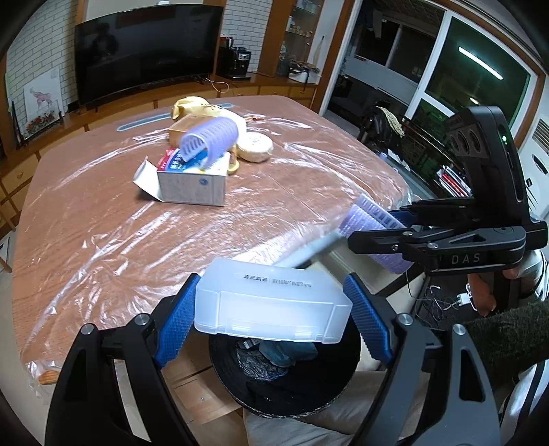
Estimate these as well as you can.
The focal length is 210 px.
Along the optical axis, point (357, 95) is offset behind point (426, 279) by 1796 mm.
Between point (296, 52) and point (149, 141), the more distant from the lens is point (296, 52).
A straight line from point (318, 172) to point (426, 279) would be 1288 mm long.
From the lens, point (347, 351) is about 291 mm away.
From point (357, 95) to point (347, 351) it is 3763 mm.
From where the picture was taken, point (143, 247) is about 181 mm away.
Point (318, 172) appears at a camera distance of 318 mm.
